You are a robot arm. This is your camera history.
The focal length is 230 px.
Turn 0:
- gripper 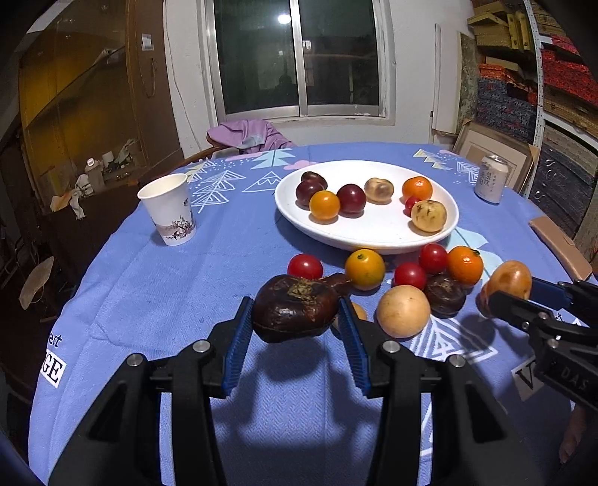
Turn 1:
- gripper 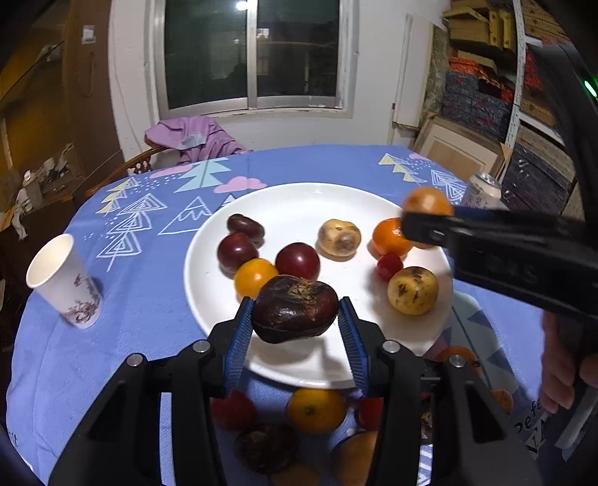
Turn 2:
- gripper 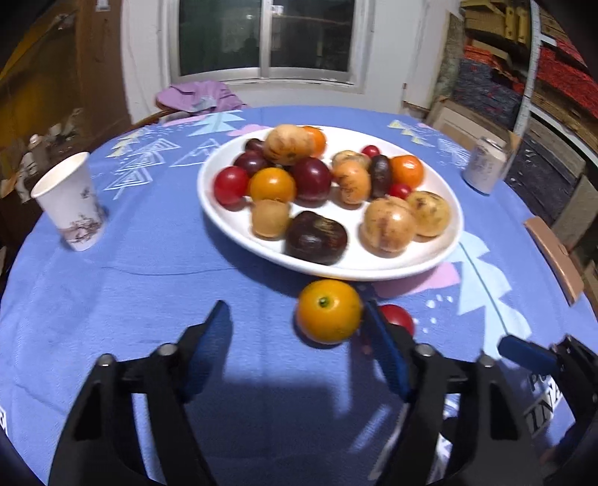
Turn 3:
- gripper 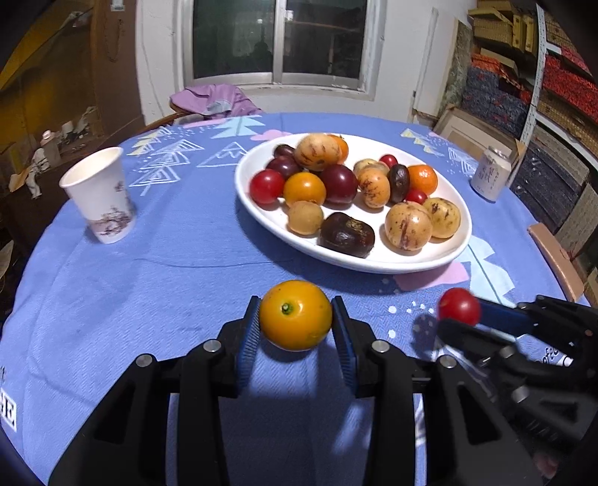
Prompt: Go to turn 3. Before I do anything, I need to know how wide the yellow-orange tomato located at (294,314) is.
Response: Side to side, the width of the yellow-orange tomato located at (294,314) is about 1.3 in.

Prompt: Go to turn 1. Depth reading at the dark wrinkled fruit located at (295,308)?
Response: Judging by eye, the dark wrinkled fruit located at (295,308) is 4.1 in from the camera.

